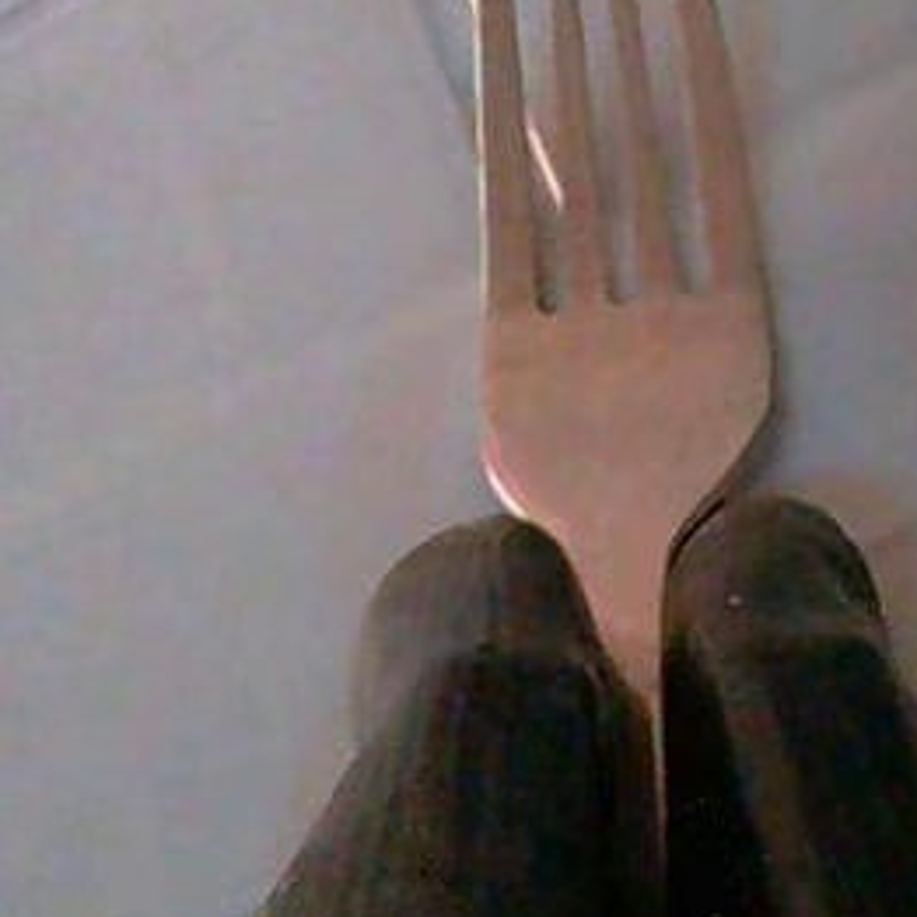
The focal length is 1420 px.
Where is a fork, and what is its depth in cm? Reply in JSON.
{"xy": [628, 386], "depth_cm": 11.4}
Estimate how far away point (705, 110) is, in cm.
12.3
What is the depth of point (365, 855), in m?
0.07
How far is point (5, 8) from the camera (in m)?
0.15
